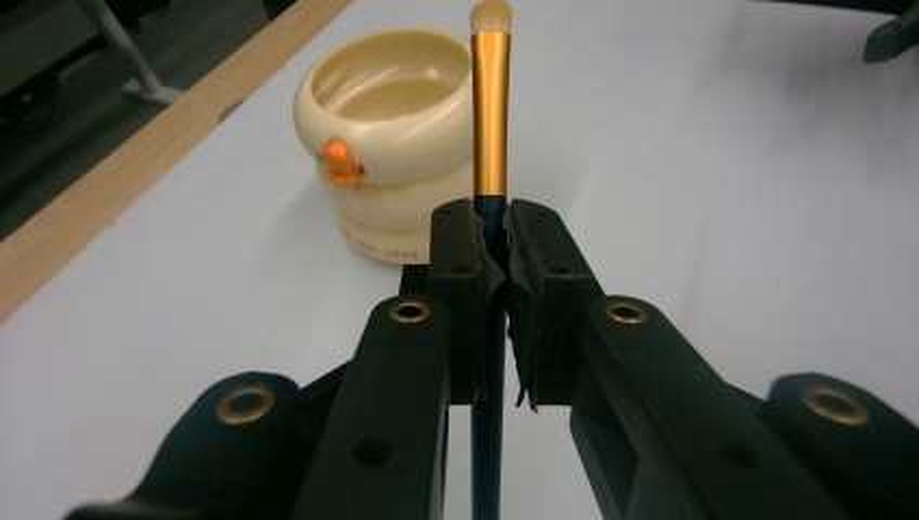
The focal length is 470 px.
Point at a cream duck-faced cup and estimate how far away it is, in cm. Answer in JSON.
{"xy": [391, 139], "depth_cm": 20.5}
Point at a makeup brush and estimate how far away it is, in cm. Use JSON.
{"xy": [490, 107], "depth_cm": 10.9}
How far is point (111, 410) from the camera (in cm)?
24.3
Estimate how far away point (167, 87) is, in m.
1.548
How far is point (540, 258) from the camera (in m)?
0.088
